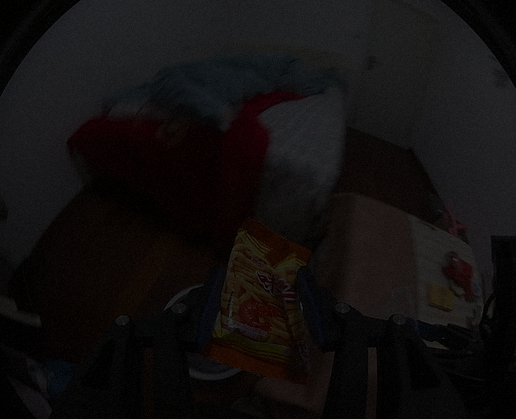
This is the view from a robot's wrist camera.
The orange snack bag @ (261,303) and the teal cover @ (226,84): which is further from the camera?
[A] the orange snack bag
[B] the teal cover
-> B
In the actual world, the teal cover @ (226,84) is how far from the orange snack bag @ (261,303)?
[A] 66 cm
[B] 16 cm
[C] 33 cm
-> A
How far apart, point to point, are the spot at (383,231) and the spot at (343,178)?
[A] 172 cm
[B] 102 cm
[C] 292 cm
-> B
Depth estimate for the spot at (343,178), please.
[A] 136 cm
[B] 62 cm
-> A
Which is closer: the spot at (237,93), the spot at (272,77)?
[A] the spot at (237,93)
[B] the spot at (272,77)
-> A
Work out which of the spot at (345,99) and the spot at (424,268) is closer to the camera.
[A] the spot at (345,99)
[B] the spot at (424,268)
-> B
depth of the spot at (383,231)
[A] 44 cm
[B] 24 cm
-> A
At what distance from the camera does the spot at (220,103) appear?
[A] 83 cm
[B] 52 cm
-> B
